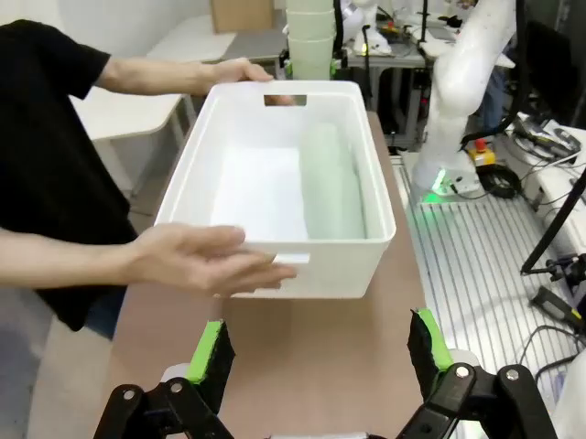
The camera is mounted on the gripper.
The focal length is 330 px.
Is the gap between the camera and the basket seen at (328,273) smaller than 15 cm? Answer yes or no. no
What distance is pixel (125,139) from the camera at (cm)? Leave out the unit. 204.5
Between pixel (388,221) and pixel (91,75), what's closest to the camera? pixel (388,221)
What is the depth value of pixel (313,45) (cm)? Leave out the unit. 53.0
